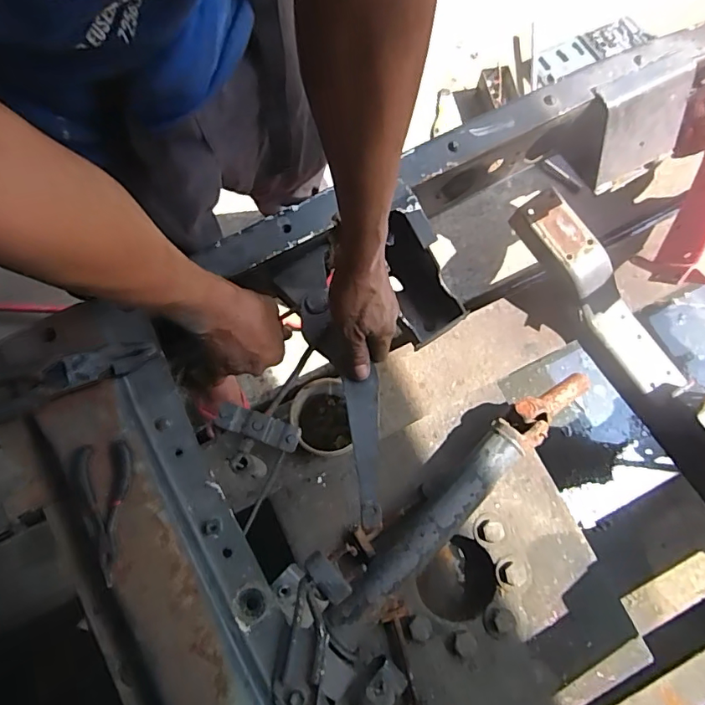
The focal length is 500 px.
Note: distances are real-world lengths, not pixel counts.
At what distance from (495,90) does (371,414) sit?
1.123 m

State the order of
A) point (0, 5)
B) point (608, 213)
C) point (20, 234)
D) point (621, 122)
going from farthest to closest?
point (608, 213) > point (621, 122) > point (20, 234) > point (0, 5)

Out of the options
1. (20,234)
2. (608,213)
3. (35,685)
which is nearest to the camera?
(20,234)

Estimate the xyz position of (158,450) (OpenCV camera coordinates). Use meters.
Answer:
(-0.188, 0.095, 0.488)

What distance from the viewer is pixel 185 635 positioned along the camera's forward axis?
422mm

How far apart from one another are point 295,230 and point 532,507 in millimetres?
626

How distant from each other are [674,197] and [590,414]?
1.938ft

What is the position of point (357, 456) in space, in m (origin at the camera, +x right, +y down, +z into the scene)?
(0.005, 0.101, 0.488)

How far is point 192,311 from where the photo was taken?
44.9 cm

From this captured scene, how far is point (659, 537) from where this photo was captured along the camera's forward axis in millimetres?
1189

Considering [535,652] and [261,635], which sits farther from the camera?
[535,652]

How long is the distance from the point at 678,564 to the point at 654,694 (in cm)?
49.7

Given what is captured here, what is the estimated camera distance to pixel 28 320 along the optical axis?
116.8 centimetres

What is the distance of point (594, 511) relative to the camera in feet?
3.898

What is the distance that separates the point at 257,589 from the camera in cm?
45.9

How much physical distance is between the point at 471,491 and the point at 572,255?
0.415 metres

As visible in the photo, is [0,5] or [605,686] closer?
[0,5]

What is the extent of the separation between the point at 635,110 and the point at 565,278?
28.2cm

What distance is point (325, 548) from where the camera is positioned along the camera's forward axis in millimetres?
836

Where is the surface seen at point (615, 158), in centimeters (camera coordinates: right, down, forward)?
(34.5, -25.4, 65.9)

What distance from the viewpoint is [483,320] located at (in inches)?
35.63

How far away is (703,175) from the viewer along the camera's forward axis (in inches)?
32.07

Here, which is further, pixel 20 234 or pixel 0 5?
pixel 20 234
